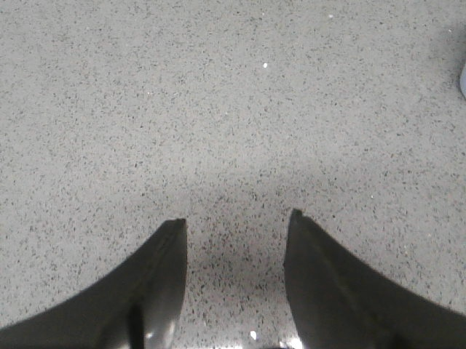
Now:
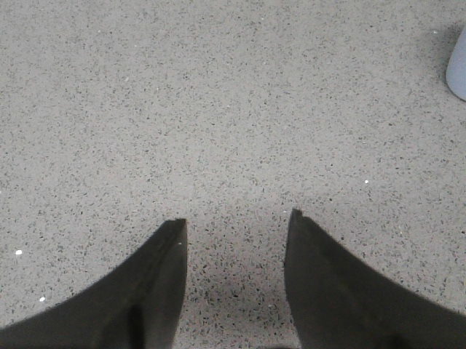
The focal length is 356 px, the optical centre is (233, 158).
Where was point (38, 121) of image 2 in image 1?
[26, 129]
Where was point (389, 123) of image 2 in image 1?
[398, 134]
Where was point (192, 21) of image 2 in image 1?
[187, 16]
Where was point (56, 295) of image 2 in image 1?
hidden
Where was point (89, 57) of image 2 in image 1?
[77, 58]
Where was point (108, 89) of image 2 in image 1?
[98, 94]
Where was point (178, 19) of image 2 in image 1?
[172, 14]
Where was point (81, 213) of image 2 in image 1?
[73, 230]
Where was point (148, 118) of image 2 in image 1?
[141, 126]
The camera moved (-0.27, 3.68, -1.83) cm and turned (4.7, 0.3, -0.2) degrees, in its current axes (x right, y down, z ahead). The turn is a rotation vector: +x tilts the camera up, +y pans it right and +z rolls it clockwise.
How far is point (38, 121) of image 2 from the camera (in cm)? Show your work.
In image 1: (26, 129)
Lens distortion: small
With the camera's turn undone = (26, 129) rotated by (-4.7, -0.3, 0.2) degrees = (24, 157)
Shift in y = 157 - 121 = 36 px
Pixels from centre = 157 - 158 = -1 px
Depth = (focal length × move down - pixels from centre × move ahead) / shift = (356 × 3.68 - (-1) × (-1.83)) / 36 = (1310.08 - 1.83) / 36 = 1308.25 / 36 = 36.3 cm
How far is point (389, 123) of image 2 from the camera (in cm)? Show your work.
In image 1: (398, 134)
Lens distortion: small
With the camera's turn undone = (398, 134) rotated by (-4.7, -0.3, 0.2) degrees = (395, 164)
Shift in y = 164 - 123 = 41 px
Pixels from centre = 164 - 158 = 6 px
Depth = (focal length × move down - pixels from centre × move ahead) / shift = (356 × 3.68 - 6 × (-1.83)) / 41 = (1310.08 - (-10.98)) / 41 = 1321.06 / 41 = 32.2 cm
